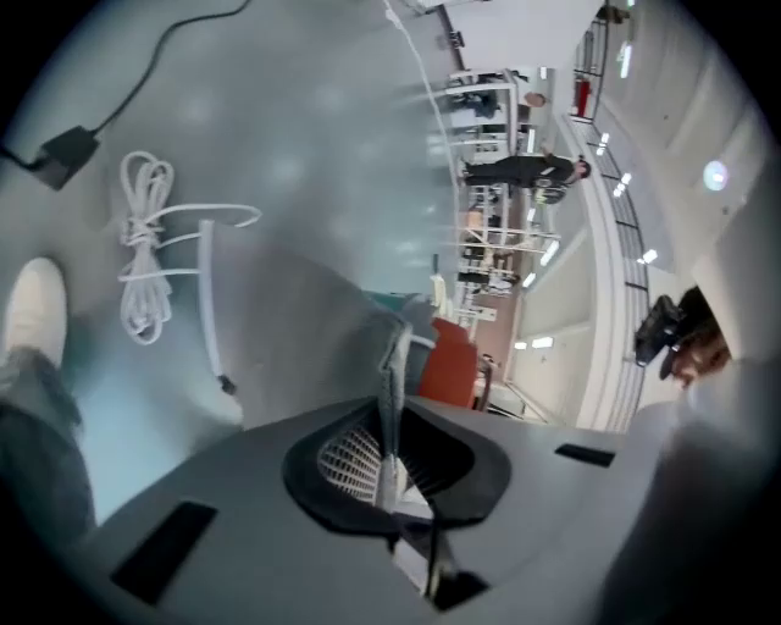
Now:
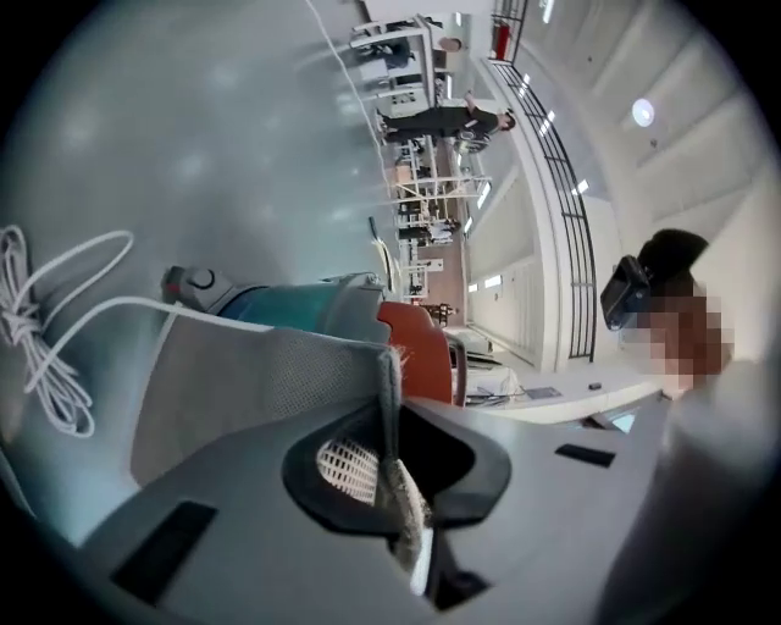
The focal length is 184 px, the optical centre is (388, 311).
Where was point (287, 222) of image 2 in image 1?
[367, 242]
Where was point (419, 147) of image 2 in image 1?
[494, 195]
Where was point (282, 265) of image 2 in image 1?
[351, 277]
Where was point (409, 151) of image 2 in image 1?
[484, 199]
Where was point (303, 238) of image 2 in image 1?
[376, 258]
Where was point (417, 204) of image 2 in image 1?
[482, 250]
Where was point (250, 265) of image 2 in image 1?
[332, 267]
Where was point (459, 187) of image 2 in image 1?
[526, 241]
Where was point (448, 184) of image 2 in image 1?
[516, 237]
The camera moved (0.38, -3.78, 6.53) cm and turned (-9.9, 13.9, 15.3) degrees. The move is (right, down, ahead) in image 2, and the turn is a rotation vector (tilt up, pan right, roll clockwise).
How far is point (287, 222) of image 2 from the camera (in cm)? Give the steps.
In image 1: (367, 242)
Lens distortion: too large to triangulate
Depth by eye: about 48.1 cm
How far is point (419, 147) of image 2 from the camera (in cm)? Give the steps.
In image 1: (494, 195)
Lens distortion: too large to triangulate
Depth by eye: about 298.8 cm
